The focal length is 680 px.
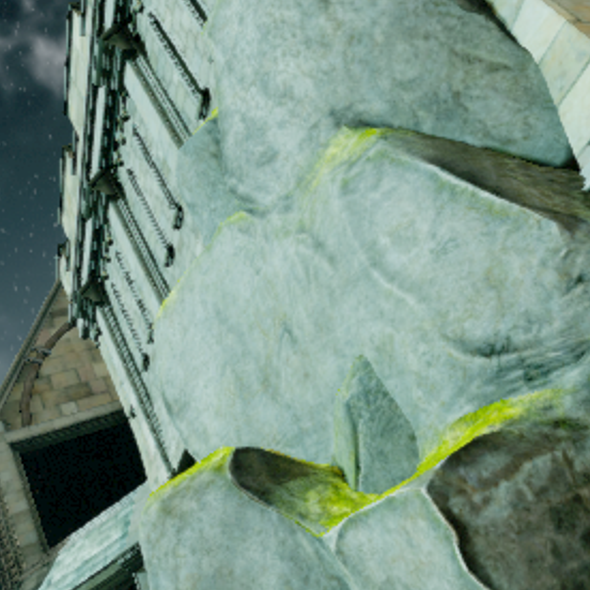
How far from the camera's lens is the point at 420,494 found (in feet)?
9.56

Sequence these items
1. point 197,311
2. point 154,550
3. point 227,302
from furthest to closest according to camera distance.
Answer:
point 197,311
point 227,302
point 154,550

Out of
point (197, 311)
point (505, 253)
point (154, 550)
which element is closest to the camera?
point (505, 253)

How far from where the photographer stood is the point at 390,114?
4.87 m

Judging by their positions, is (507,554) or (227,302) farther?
(227,302)

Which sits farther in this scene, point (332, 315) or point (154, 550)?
point (332, 315)

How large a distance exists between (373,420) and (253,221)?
6.93 feet

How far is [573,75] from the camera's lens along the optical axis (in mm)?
4243

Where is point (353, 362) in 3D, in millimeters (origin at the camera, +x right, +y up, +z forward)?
(373, -421, 4293)

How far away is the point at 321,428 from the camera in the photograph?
4.59 meters

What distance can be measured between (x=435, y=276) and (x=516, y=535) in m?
1.51

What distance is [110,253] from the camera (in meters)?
15.1

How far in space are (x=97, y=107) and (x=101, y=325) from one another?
5.25m

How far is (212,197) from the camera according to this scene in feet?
23.9

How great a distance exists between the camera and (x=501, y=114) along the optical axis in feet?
14.9

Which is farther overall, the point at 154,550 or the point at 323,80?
the point at 323,80

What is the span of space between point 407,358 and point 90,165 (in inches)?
462

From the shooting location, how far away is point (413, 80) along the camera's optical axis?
4789 millimetres

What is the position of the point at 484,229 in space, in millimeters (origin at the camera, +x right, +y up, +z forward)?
(1033, 356, 3694)

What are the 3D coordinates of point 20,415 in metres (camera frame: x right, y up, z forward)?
(-8.13, -3.58, 20.55)

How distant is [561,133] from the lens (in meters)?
4.37

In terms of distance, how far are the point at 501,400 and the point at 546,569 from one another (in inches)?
35.3

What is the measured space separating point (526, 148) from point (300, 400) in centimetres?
228
